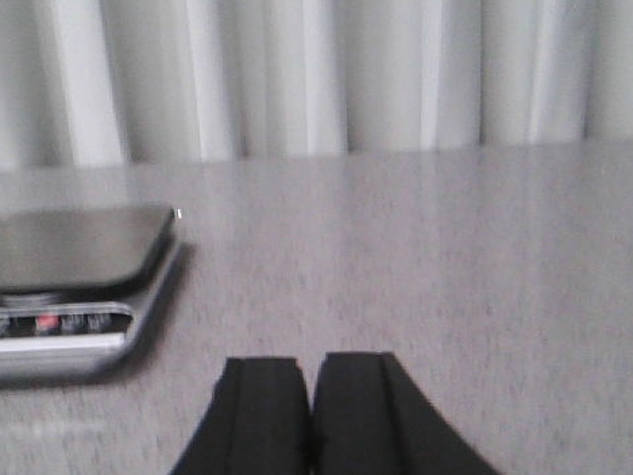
> Please tell me the depth of pixel (192, 130) as seen from the camera. Use mm. A rough figure will do. Don't use digits.
Eight hundred eight millimetres
> Camera-to-pixel (181, 29) range? Use mm. A rough figure will do. Don't use digits.
Seven hundred sixty-one millimetres
> How far into the scene is pixel (340, 292), counting from the camera? Use mm. A rough figure will do. Don't use digits.
Four hundred thirty-seven millimetres
